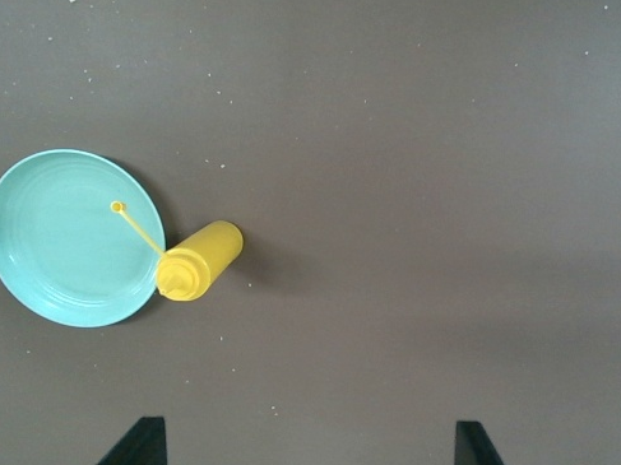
depth reading for the mint-green plate at (65,240) (cm): 57.6
estimated depth of the yellow squeeze bottle at (198,263) (cm): 42.5
point (50,52) distance from lens (cm): 54.4
depth of point (91,359) (cm): 61.0
point (3,168) observed depth (cm): 57.4
range to point (342,122) (cm): 52.8
Euclidean distance point (91,359) to the mint-green plate at (65,240) (cm): 15.0
